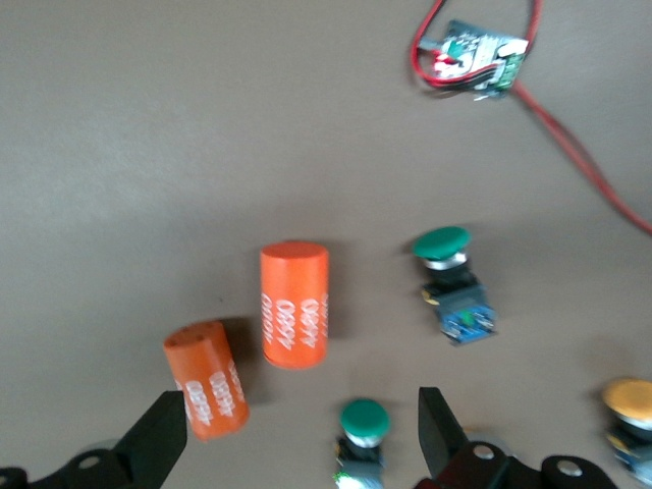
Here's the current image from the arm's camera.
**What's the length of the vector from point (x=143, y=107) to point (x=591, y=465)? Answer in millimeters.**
about 307 mm

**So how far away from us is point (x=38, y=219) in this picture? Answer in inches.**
about 11.9 in

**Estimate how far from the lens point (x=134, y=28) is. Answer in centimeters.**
about 26.4 cm

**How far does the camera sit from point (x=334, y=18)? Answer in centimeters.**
about 25.5 cm

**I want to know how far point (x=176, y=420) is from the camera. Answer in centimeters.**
about 14.2 cm

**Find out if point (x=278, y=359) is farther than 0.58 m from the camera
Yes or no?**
no

